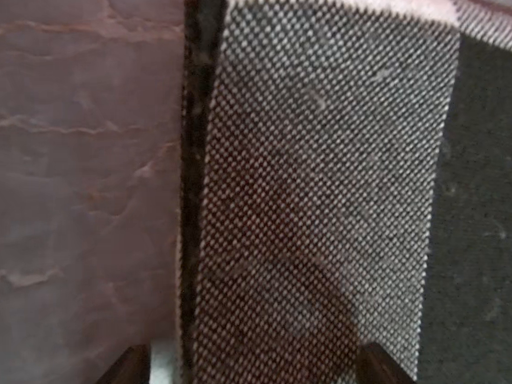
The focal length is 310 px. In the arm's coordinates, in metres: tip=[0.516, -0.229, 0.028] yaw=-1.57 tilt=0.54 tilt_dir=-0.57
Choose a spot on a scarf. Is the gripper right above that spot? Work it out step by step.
Scarf: at (316, 174)
Spot straight below the gripper: (254, 358)
Offset right in the image ≈ 0.016 m
Offset up in the image ≈ 0.054 m
Image right, in the arm's axes = (cos(yaw), sin(yaw)) = (cos(-1.57), sin(-1.57)) = (0.001, -1.000)
Image up, in the arm's axes = (-sin(yaw), cos(yaw)) = (1.000, 0.001)
Move = offset right · image right + offset up · image up = 0.016 · (0.001, -1.000) + 0.054 · (1.000, 0.001) = (0.054, -0.016) m
New position = tip + move = (0.516, -0.229) + (0.054, -0.016) = (0.570, -0.245) m
Distance to move = √(0.054² + (-0.016)²) = 0.056 m
Lined up (within 0.02 m)? 0.056 ≥ 0.02, so no
